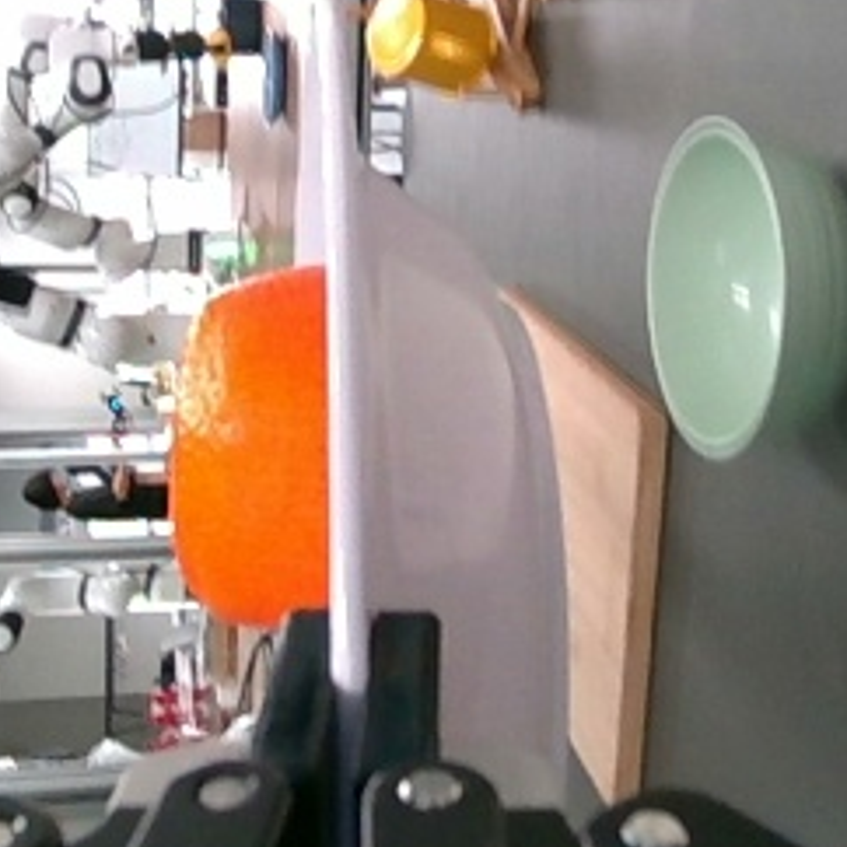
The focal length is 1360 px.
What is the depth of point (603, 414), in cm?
79.4
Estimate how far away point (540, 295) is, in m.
0.969
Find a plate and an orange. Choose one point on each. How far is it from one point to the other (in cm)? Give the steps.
Plate: at (449, 404), depth ≈ 18.8 cm
Orange: at (253, 446), depth ≈ 21.2 cm
Offset in the image plane ≈ 3.2 cm
Depth offset = 21.2 - 18.8 = 2.4 cm
Distance = √(offset in the image plane² + depth offset²) = √(3.2² + 2.4²) = 4.0 cm
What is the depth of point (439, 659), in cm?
14.7
